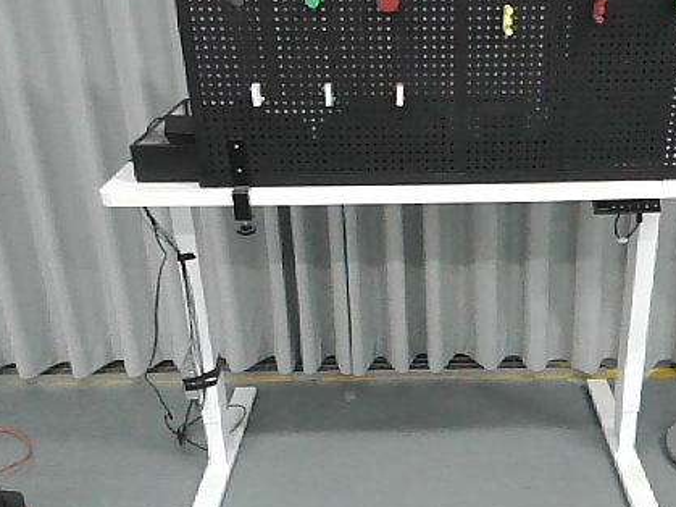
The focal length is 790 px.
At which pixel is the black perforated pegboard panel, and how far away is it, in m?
(339, 52), 1.371 m
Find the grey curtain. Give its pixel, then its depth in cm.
(52, 36), 208.6 cm
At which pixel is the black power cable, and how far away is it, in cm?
(204, 377), 193.2 cm
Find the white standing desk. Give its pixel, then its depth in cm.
(625, 409), 204.4 cm
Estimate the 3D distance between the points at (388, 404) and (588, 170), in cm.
113.9
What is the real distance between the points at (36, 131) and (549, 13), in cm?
150.7
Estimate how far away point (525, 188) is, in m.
1.501
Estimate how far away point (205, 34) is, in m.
1.382
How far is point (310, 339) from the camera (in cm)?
236.6
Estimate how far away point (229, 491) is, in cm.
198.5
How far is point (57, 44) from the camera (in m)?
2.101
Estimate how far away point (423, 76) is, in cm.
139.0
